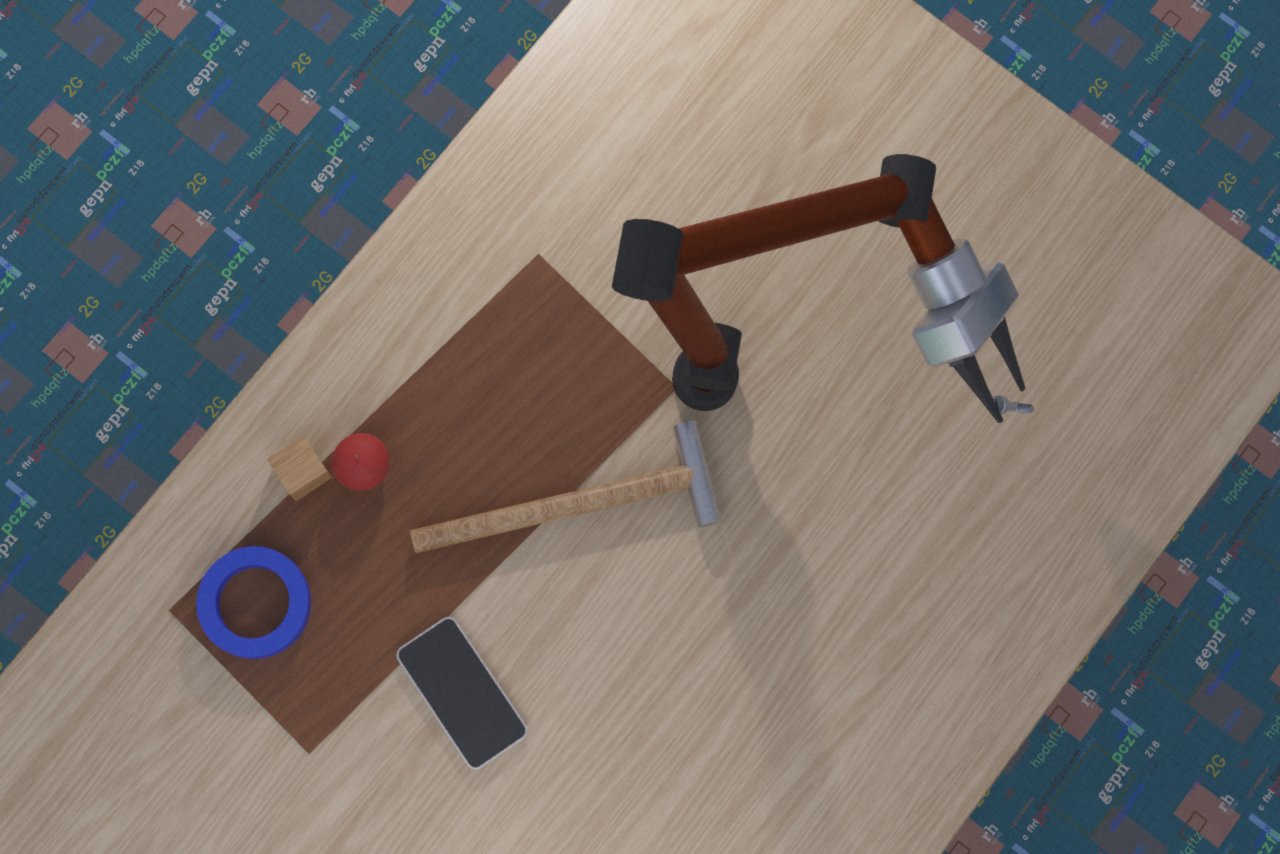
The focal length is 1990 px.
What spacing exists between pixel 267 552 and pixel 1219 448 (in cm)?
101.5

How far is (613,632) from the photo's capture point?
2074mm

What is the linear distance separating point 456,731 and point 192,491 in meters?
0.377

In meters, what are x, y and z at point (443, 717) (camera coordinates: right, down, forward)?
(-0.202, 0.299, 2.042)

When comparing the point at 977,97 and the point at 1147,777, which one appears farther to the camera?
the point at 1147,777

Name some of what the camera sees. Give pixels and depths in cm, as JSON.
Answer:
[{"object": "phone", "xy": [462, 693], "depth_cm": 204.7}]

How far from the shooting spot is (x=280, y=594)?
206.9cm

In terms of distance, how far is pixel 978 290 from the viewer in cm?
194.0

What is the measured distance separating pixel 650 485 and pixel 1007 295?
41.6 cm

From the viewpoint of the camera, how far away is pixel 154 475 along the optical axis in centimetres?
275.6

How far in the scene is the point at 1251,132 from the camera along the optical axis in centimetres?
290.1

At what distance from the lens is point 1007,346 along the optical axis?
6.578ft

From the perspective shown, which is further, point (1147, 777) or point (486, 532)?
point (1147, 777)

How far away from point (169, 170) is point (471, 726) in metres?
1.159

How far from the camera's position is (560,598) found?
2.079 m

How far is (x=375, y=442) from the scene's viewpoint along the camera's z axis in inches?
80.98

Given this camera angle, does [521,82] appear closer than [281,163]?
Yes

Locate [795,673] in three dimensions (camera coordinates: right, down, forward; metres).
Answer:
(0.162, 0.257, 2.071)
